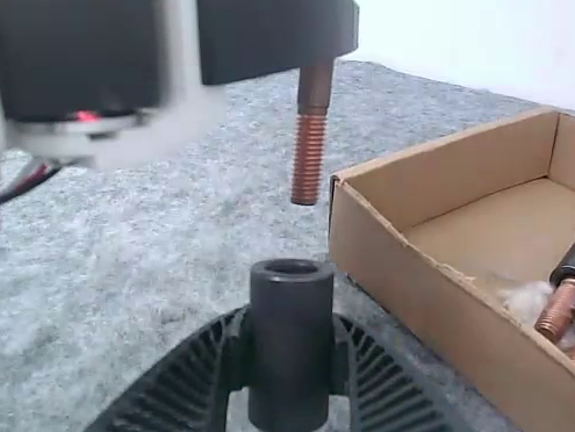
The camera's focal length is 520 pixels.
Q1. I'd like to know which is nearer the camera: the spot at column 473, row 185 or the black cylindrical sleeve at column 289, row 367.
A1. That would be the black cylindrical sleeve at column 289, row 367.

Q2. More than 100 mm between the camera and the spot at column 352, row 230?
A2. yes

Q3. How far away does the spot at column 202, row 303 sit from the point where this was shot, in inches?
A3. It's about 8.5 in away.

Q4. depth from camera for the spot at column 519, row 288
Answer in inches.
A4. The depth is 8.8 in.

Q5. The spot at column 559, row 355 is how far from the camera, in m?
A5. 0.145 m or so.

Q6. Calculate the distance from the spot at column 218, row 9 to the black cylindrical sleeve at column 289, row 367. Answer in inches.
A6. Estimated: 2.9 in.

